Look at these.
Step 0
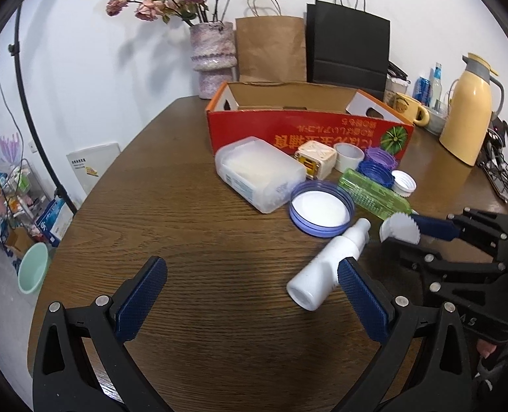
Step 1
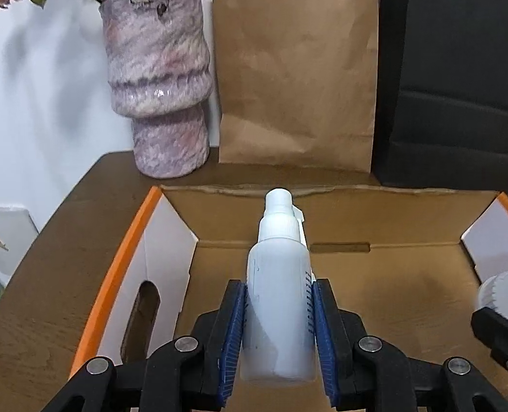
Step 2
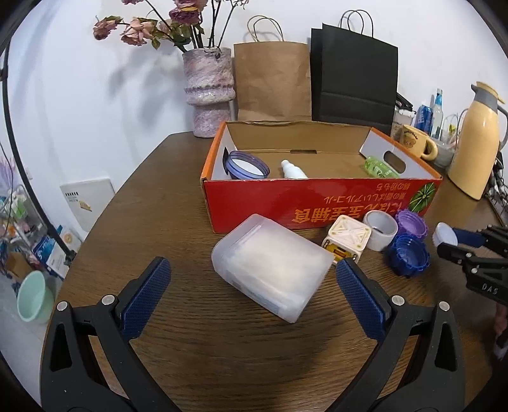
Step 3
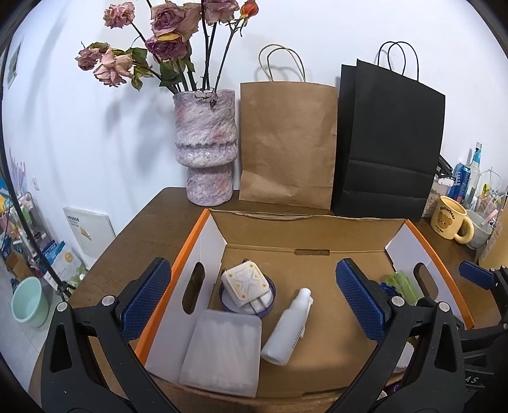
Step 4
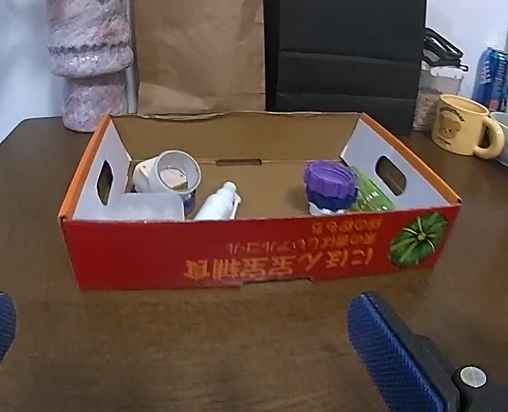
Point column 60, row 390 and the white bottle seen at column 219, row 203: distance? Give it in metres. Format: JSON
{"result_m": 0.215}
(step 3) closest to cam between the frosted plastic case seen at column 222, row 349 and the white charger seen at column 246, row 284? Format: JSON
{"result": "frosted plastic case"}
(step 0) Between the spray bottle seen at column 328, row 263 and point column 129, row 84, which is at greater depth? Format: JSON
{"result": "point column 129, row 84"}
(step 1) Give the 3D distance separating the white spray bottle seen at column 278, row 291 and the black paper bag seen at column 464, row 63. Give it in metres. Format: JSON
{"result_m": 0.331}
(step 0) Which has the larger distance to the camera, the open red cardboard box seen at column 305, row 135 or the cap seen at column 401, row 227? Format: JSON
{"result": "open red cardboard box"}
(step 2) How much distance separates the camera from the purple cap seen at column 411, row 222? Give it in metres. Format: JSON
{"result_m": 0.191}
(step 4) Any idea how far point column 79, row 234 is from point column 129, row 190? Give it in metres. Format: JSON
{"result_m": 0.168}
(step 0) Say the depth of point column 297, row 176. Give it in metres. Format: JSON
{"result_m": 0.202}
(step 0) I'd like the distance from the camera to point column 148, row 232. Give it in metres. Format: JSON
{"result_m": 0.187}
